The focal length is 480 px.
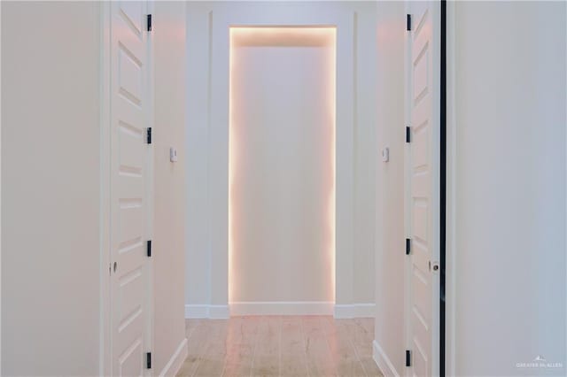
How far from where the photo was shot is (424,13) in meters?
2.05

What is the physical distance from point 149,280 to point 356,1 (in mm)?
3139

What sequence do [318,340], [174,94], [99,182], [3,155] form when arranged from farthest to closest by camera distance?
[318,340] > [174,94] > [99,182] > [3,155]

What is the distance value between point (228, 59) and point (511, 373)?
137 inches

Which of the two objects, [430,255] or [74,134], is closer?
[74,134]

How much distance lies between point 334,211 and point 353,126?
79 centimetres

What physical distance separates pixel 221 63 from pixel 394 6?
1.90 metres

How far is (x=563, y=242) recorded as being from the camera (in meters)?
1.12

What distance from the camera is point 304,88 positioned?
436 cm

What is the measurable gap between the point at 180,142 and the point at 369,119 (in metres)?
1.96

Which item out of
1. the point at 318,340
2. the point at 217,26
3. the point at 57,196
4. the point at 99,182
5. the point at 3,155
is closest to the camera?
the point at 3,155

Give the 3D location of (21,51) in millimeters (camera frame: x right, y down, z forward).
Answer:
(-645, -337, 1174)

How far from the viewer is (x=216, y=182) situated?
4184mm

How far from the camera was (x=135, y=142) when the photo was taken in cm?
213

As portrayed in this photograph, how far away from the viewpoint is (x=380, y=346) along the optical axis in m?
2.94

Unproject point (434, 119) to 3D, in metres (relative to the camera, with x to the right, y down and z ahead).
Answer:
(0.59, -0.27, 1.87)

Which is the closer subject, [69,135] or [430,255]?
[69,135]

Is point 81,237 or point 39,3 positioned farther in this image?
point 81,237

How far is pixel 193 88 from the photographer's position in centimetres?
423

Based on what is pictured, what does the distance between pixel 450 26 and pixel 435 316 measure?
3.59 ft

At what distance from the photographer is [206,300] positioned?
422 cm

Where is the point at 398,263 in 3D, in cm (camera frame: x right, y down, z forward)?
(61, 40, 252)

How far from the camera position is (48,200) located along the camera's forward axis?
1.32m
